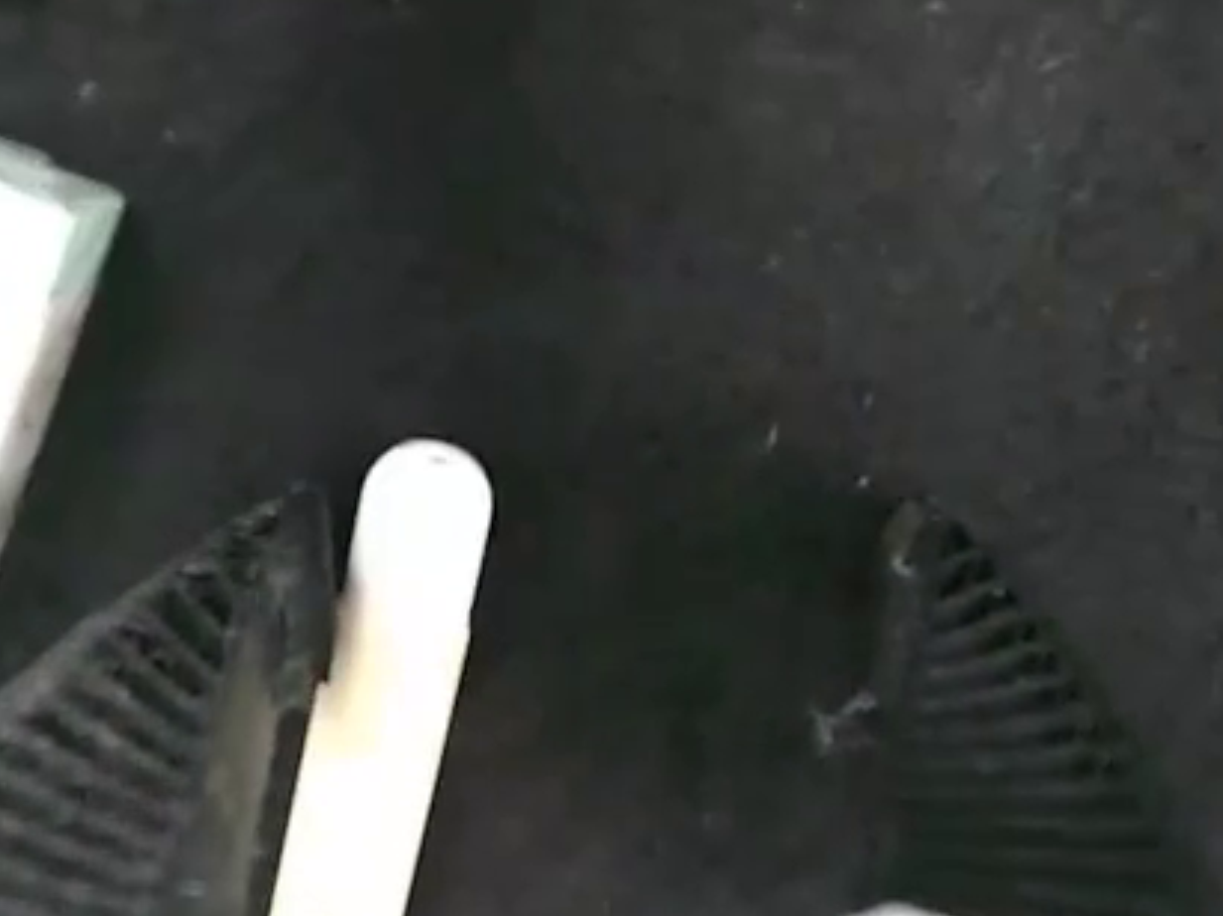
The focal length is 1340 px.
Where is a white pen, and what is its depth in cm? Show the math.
Pixel: (388, 703)
Endpoints: (302, 759), (431, 794)
Size in pixels = √((431 - 302)² + (794 - 759)²) = 134 px
True size ≈ 1.3 cm
Distance from the camera = focal length · true size / size in pixels = 1340 · 1.3 / 134 = 13.0 cm
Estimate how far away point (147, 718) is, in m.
0.100
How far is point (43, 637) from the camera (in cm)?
13.2
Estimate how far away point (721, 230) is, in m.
0.117
